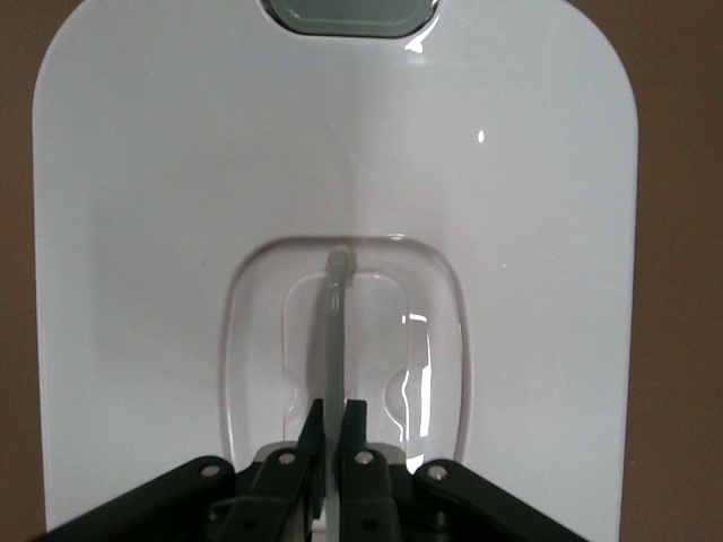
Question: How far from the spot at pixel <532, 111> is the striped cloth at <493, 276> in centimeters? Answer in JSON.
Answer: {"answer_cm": null}

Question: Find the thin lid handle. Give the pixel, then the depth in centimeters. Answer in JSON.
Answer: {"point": [334, 328], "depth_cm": 16.3}

